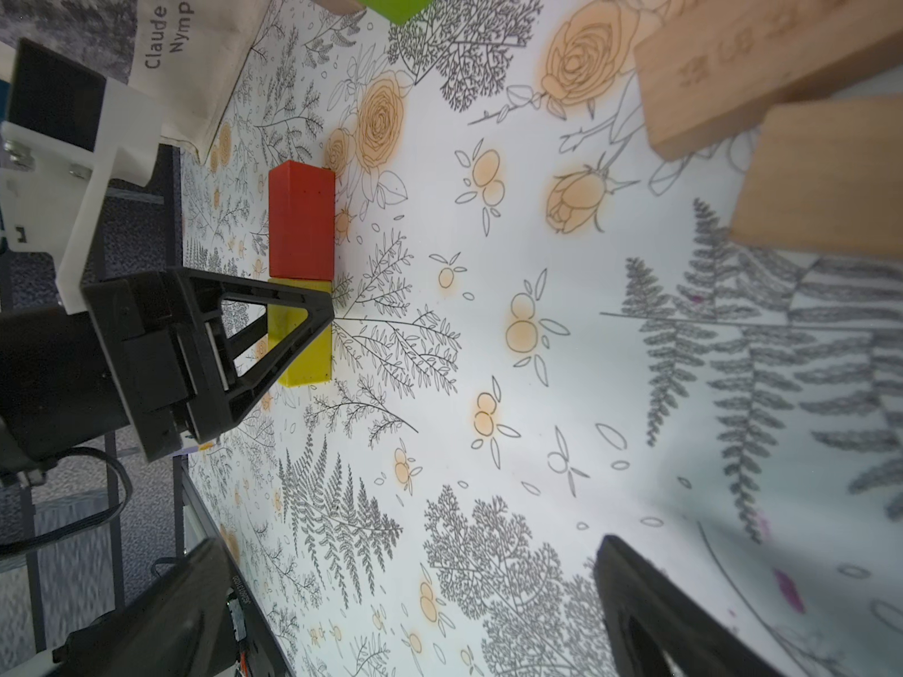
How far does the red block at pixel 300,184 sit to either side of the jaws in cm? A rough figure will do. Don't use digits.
Left by six centimetres.
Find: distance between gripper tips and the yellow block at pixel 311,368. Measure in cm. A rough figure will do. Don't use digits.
Fifteen centimetres.
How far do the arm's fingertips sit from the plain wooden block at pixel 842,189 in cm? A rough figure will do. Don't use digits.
Eleven centimetres.
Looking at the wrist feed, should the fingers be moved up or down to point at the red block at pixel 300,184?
Up.
